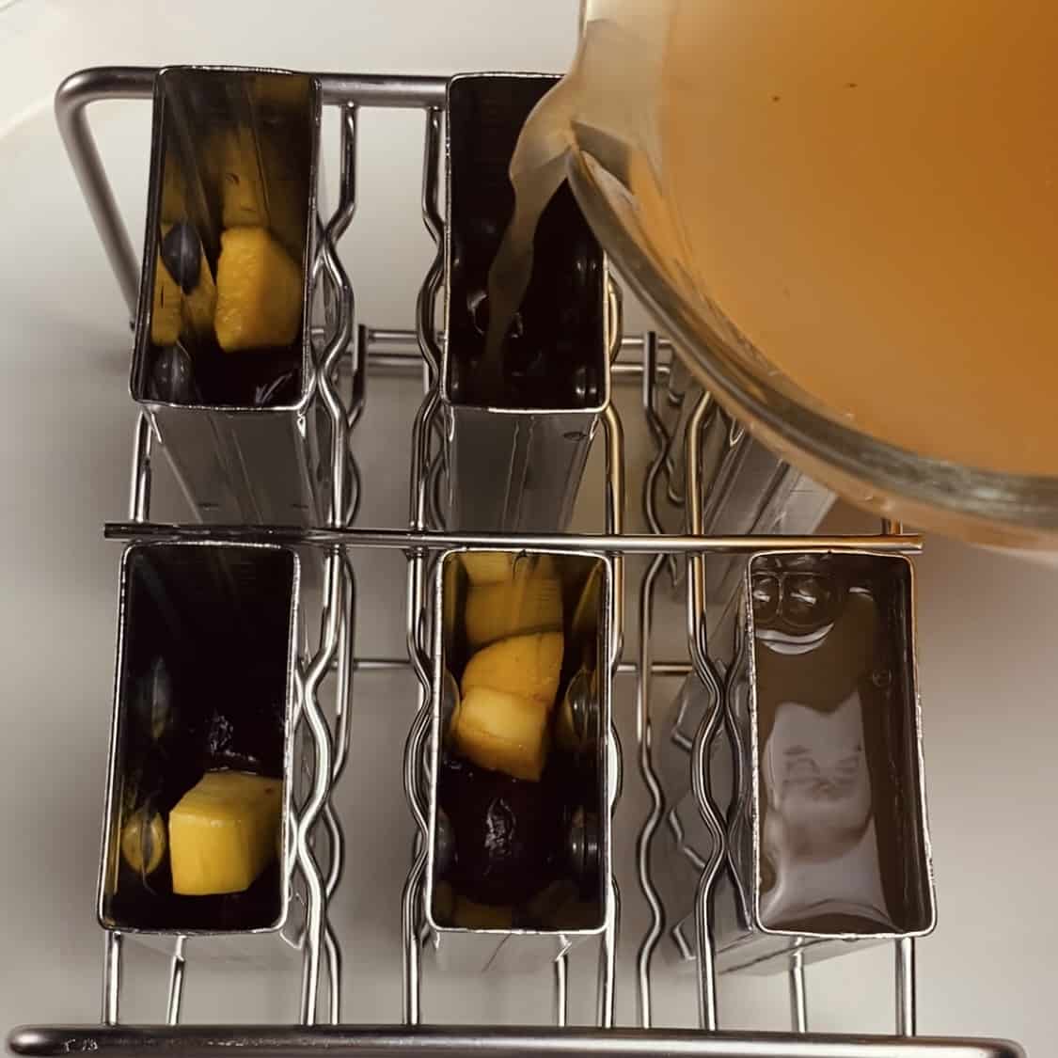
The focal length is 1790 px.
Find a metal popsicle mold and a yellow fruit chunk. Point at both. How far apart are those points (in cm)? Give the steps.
Metal popsicle mold: at (546, 330), depth ≈ 31.0 cm
Yellow fruit chunk: at (256, 291), depth ≈ 31.0 cm
Offset across the image ≈ 5.1 cm
Depth offset = 31.0 − 31.0 = 0.0 cm
Straight-line distance = √(offset across the image² + depth offset²) = √(5.1² + 0.0²) = 5.1 cm
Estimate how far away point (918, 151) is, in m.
0.28
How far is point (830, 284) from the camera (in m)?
0.27
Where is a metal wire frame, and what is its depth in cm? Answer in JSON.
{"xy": [337, 497], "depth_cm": 31.7}
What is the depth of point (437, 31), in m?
0.41
